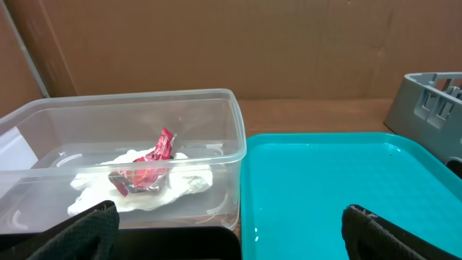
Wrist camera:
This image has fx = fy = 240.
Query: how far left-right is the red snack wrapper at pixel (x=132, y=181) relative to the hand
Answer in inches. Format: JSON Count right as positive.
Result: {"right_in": -4.4}
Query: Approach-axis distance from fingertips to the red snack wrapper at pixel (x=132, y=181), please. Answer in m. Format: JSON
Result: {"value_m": 0.142}
